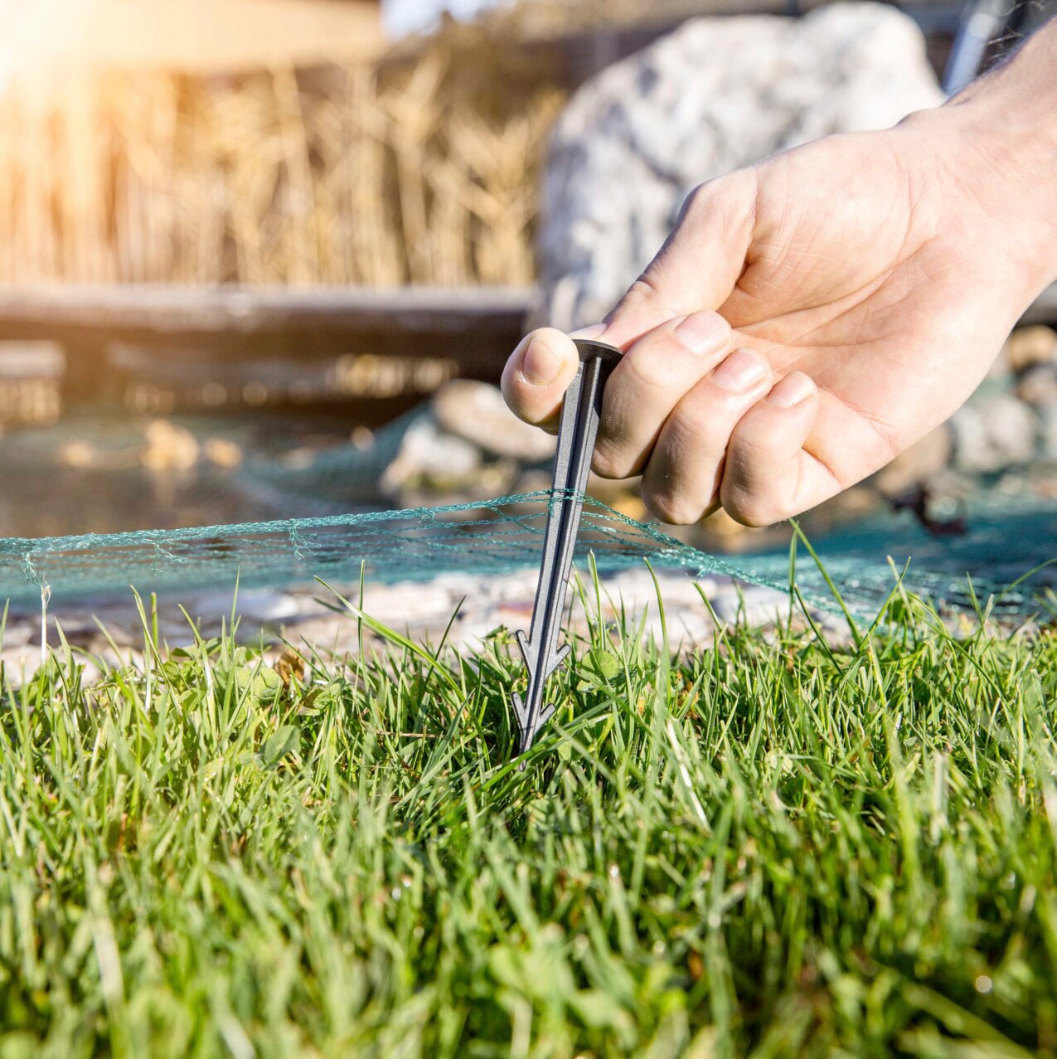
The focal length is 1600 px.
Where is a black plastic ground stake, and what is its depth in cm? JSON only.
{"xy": [561, 532], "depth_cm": 51.5}
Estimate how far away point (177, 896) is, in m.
0.445
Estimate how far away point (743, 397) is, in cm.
55.5
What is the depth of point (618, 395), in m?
0.549
